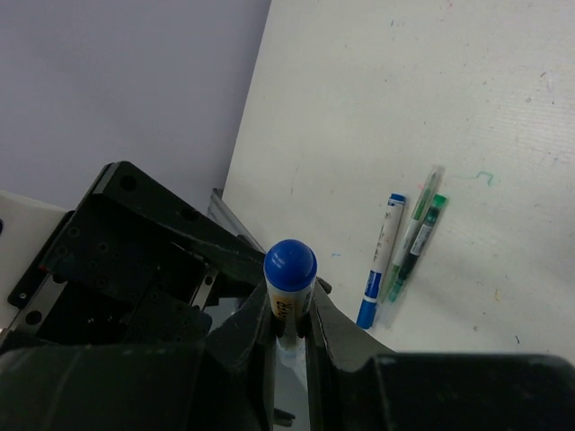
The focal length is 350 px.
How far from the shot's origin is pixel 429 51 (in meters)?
0.336

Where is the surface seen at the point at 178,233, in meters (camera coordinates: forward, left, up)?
(0.172, 0.057, -0.006)

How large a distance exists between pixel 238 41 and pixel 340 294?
0.548 meters

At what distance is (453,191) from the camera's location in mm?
304

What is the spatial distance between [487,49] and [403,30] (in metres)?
0.108

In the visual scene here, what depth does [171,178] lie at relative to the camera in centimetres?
74.7

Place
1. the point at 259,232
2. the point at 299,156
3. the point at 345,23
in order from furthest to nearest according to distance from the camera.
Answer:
1. the point at 259,232
2. the point at 299,156
3. the point at 345,23

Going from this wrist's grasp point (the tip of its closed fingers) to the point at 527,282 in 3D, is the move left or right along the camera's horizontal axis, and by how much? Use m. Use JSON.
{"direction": "right", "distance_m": 0.168}

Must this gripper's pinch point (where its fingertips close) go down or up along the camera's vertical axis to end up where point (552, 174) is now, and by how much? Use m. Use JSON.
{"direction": "up", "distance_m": 0.050}

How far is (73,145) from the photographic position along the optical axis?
0.637m

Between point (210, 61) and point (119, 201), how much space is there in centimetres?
61.3

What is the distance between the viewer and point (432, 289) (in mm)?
314

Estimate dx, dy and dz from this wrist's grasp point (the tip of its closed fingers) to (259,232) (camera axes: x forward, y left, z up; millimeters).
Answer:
(454, 59, -1)

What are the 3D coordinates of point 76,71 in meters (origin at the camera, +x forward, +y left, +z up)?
(0.594, 0.371, 0.255)

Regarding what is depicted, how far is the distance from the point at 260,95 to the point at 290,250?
0.612m

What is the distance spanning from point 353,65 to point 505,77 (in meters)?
0.199

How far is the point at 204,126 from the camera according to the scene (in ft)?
2.411

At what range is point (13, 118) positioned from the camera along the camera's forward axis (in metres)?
0.580

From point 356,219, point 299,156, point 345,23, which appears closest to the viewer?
point 356,219

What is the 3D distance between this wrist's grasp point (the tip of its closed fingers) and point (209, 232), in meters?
0.050

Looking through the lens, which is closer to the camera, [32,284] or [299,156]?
[32,284]

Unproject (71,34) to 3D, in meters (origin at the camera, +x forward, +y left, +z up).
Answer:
(0.571, 0.365, 0.305)

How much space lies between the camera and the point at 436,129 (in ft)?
1.063

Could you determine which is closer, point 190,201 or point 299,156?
point 299,156

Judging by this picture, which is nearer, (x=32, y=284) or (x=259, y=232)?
(x=32, y=284)

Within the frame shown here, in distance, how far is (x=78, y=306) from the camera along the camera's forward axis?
159 mm

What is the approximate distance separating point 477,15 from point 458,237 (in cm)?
19.0
